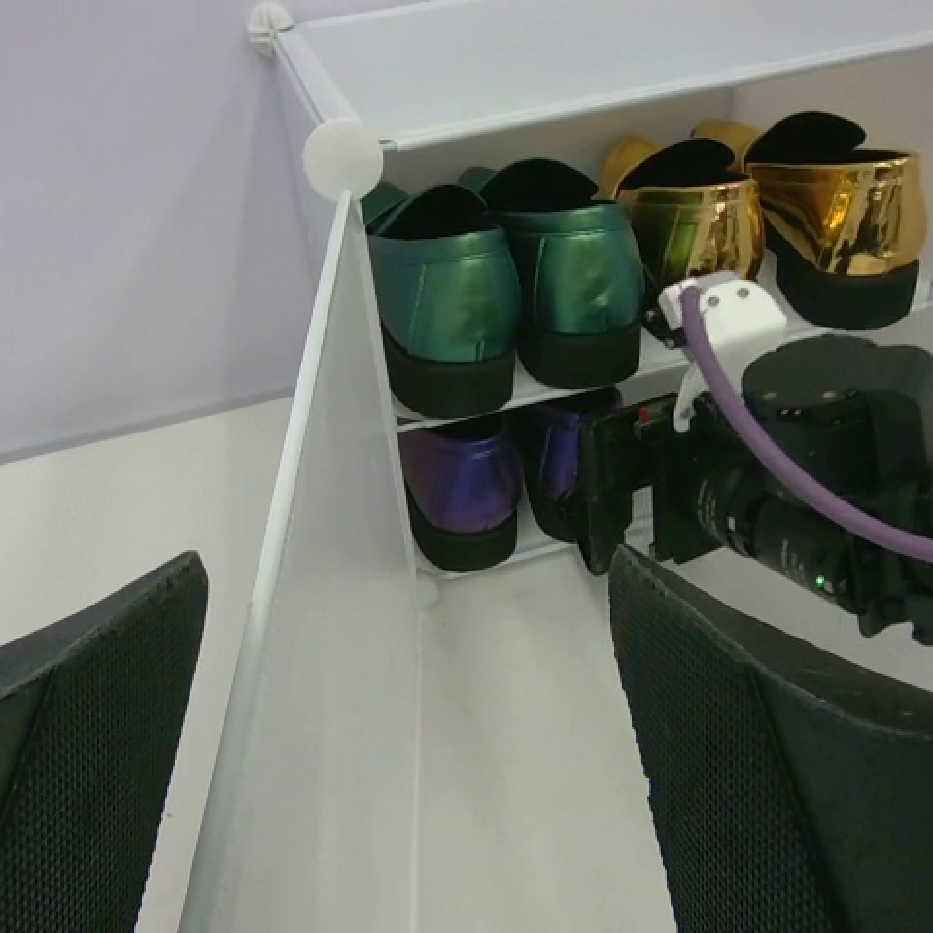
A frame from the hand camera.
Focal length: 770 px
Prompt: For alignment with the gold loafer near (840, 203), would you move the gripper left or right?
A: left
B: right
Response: B

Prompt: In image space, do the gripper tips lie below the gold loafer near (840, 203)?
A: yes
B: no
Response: A

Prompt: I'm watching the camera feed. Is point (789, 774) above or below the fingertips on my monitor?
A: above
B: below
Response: B

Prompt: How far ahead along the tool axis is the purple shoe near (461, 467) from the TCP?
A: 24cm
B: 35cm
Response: A

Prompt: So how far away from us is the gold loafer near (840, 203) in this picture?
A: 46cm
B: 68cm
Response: A

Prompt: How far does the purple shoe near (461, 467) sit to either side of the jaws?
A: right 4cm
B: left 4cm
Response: A

